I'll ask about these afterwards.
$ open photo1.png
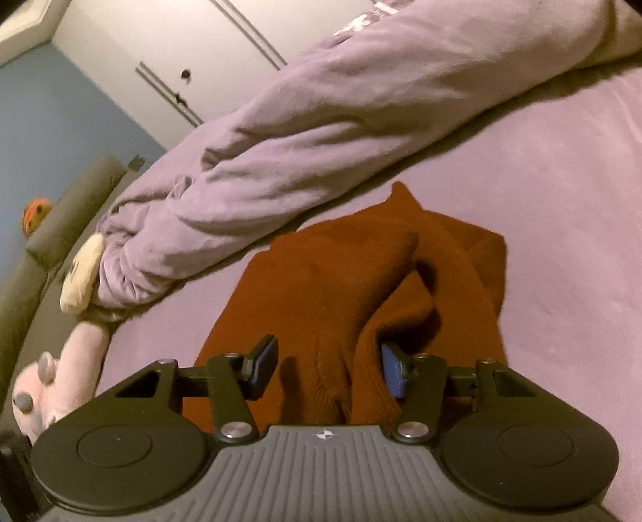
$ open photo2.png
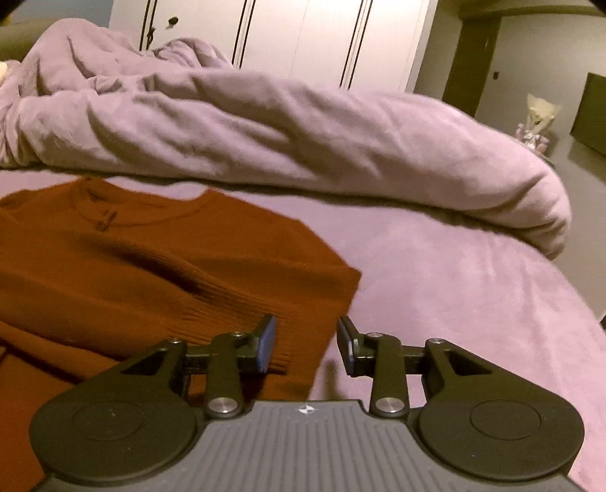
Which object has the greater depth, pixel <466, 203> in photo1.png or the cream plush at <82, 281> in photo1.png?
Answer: The cream plush at <82, 281> in photo1.png
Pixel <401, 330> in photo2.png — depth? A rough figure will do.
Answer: 209 mm
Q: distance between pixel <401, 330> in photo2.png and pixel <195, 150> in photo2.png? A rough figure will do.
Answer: 311 mm
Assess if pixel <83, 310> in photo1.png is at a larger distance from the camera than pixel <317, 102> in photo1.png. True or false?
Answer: True
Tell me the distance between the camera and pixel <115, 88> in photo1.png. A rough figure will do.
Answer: 1631 mm
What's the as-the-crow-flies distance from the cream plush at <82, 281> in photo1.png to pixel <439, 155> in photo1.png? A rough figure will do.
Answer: 886 mm
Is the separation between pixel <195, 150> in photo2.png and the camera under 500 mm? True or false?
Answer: True
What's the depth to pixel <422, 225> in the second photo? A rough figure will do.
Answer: 350 mm
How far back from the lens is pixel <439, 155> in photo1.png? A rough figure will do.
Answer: 284 mm
